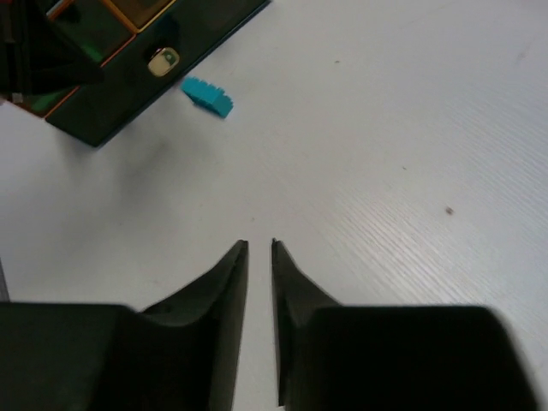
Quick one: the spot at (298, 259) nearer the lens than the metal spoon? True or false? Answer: I don't see a metal spoon.
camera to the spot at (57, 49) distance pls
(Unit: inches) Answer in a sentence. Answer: The spot at (57, 49) appears at a camera distance of 11.6 in.
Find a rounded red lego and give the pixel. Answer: I don't see the rounded red lego anywhere in the frame.
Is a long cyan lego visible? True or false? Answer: true
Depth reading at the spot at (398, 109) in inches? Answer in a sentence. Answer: Along the camera's viewing axis, the spot at (398, 109) is 13.0 in out.
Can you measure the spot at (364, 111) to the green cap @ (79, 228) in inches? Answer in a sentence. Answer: I can't see the green cap here.
